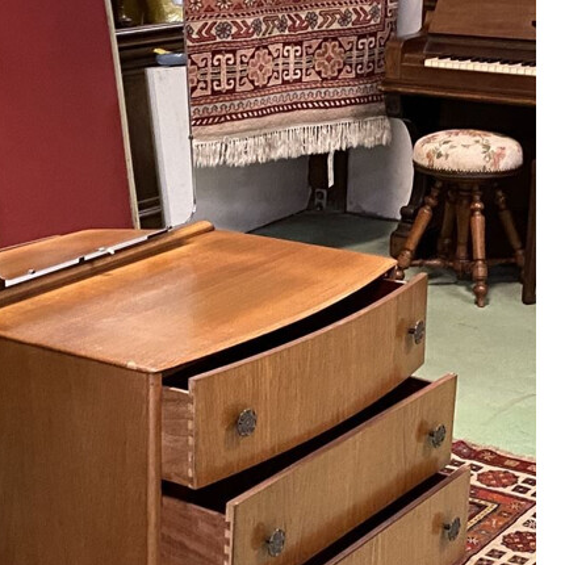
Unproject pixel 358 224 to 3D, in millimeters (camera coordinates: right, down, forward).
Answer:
(287, -223, 5340)

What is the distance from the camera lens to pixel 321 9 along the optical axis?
4710 mm

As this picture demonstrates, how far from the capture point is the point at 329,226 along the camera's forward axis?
17.4 ft

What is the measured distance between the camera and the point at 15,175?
2.10m

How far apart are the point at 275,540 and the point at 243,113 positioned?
2682 mm

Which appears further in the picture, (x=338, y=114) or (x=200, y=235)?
(x=338, y=114)

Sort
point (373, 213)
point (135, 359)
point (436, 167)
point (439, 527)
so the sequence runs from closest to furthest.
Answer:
point (135, 359), point (439, 527), point (436, 167), point (373, 213)

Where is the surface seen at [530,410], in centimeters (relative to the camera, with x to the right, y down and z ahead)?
(62, 32, 352)

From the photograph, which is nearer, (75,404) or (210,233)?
(75,404)

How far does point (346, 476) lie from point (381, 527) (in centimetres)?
12

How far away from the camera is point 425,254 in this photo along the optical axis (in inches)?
191

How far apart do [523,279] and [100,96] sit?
8.20 ft

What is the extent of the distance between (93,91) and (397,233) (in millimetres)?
2659

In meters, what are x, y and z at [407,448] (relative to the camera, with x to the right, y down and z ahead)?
(0.21, 0.28, 2.32)

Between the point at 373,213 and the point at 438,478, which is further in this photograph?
the point at 373,213

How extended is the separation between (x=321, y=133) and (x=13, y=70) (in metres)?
2.75

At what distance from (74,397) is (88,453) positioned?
0.08 m

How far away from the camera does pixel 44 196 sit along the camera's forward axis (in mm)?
2160

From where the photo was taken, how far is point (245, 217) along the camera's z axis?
518 cm

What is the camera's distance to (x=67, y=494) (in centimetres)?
195

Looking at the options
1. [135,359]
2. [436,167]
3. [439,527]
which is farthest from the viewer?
[436,167]

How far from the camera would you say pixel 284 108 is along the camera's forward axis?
4.62m

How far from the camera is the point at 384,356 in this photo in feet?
7.43
